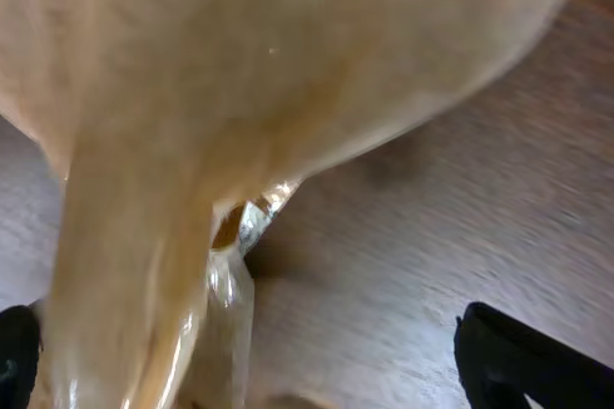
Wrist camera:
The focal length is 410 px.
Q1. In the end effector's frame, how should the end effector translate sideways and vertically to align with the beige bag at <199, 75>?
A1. Left by 1.5 cm and up by 5.1 cm.

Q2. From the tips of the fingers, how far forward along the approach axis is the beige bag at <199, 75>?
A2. 3.5 cm.

